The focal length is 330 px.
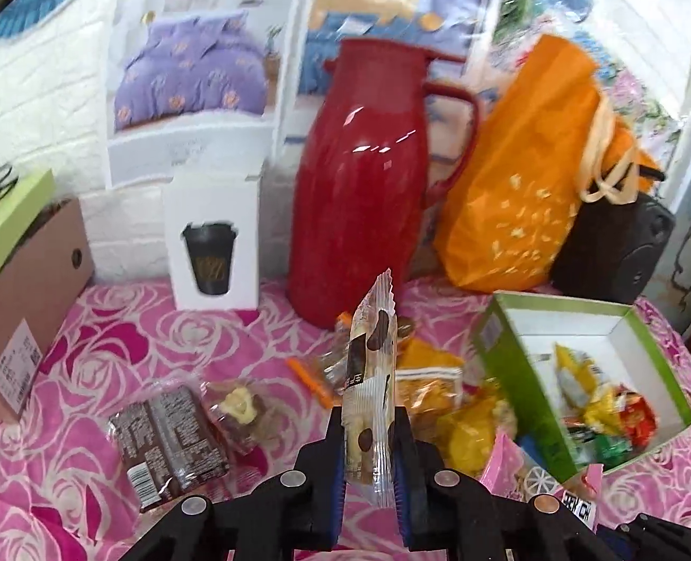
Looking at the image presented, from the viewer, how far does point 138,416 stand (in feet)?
0.619

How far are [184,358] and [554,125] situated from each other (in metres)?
0.437

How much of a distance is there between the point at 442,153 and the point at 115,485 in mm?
471

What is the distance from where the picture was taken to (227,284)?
0.327 metres

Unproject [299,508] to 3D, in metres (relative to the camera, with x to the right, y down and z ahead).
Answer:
(-0.013, 0.056, 0.066)

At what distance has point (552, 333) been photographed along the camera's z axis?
14.45 inches

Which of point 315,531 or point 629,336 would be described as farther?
point 629,336

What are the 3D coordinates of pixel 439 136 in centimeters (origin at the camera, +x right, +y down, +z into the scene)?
(10.8, -17.8, 35.9)

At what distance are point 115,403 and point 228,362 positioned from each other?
116 mm

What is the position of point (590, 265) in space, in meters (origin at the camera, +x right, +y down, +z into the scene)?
(0.361, -0.038, 0.387)

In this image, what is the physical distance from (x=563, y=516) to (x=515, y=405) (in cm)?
23.7

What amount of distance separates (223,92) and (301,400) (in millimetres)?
325

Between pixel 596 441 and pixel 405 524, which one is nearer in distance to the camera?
pixel 405 524

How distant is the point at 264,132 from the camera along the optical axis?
33.4 cm

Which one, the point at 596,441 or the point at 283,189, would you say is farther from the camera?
the point at 283,189

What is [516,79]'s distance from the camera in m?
0.243

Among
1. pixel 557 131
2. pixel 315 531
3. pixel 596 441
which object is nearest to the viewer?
pixel 315 531

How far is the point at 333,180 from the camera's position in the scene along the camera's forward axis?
274 mm

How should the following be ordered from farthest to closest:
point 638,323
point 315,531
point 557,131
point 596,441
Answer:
1. point 638,323
2. point 557,131
3. point 596,441
4. point 315,531

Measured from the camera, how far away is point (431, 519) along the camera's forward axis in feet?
0.196

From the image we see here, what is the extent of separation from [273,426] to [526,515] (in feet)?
0.709

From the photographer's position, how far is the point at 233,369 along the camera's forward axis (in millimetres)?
271

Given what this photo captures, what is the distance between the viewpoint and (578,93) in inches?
9.70
